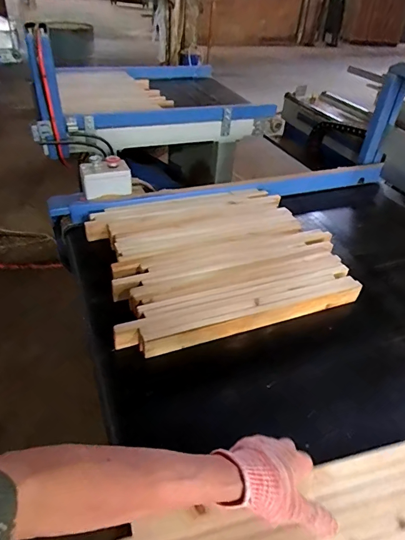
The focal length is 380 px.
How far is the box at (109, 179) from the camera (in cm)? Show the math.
Endpoints: (80, 178), (131, 178)
Real size ~ 14.2 cm
Size in the image = 131 - 80 = 51 px
Depth = focal length * real size / size in the image = 380 * 14.2 / 51 = 105.8 cm
